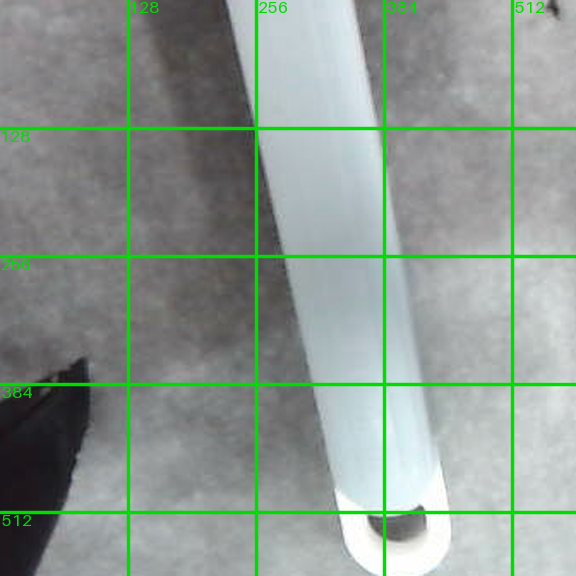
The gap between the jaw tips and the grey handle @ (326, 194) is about 3.5 cm.
